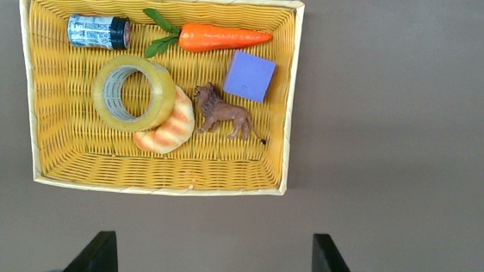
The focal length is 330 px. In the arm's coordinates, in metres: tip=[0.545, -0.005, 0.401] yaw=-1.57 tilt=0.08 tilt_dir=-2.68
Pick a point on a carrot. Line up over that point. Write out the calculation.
Carrot: pixel (196, 37)
Spot straight below the gripper: (222, 115)
Offset right in the image ≈ -0.035 m
Offset up in the image ≈ 0.119 m
Image right, in the arm's axes = (cos(yaw), sin(yaw)) = (cos(-1.57), sin(-1.57)) = (0.001, -1.000)
Image up, in the arm's axes = (-sin(yaw), cos(yaw)) = (1.000, 0.001)
Move = offset right × image right + offset up × image up = -0.035 × (0.001, -1.000) + 0.119 × (1.000, 0.001) = (0.119, 0.035) m
New position = tip + move = (0.545, -0.005) + (0.119, 0.035) = (0.664, 0.030) m
Length of the move = √(0.119² + 0.035²) = 0.124 m
Already lined up (within 0.02 m)? 0.124 ≥ 0.02, so no
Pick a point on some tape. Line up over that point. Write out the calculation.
Tape: pixel (110, 79)
Spot straight below the gripper: (222, 115)
Offset right in the image ≈ -0.164 m
Offset up in the image ≈ 0.060 m
Image right, in the arm's axes = (cos(yaw), sin(yaw)) = (cos(-1.57), sin(-1.57)) = (0.001, -1.000)
Image up, in the arm's axes = (-sin(yaw), cos(yaw)) = (1.000, 0.001)
Move = offset right × image right + offset up × image up = -0.164 × (0.001, -1.000) + 0.060 × (1.000, 0.001) = (0.060, 0.164) m
New position = tip + move = (0.545, -0.005) + (0.060, 0.164) = (0.605, 0.159) m
Length of the move = √(0.060² + 0.164²) = 0.175 m
Already lined up (within 0.02 m)? 0.175 ≥ 0.02, so no
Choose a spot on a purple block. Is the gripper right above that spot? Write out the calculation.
Purple block: pixel (250, 73)
Spot straight below the gripper: (222, 115)
Offset right in the image ≈ 0.042 m
Offset up in the image ≈ 0.065 m
Image right, in the arm's axes = (cos(yaw), sin(yaw)) = (cos(-1.57), sin(-1.57)) = (0.001, -1.000)
Image up, in the arm's axes = (-sin(yaw), cos(yaw)) = (1.000, 0.001)
Move = offset right × image right + offset up × image up = 0.042 × (0.001, -1.000) + 0.065 × (1.000, 0.001) = (0.065, -0.042) m
New position = tip + move = (0.545, -0.005) + (0.065, -0.042) = (0.610, -0.047) m
Length of the move = √(0.065² + (-0.042)²) = 0.077 m
Lined up (within 0.02 m)? 0.077 ≥ 0.02, so no
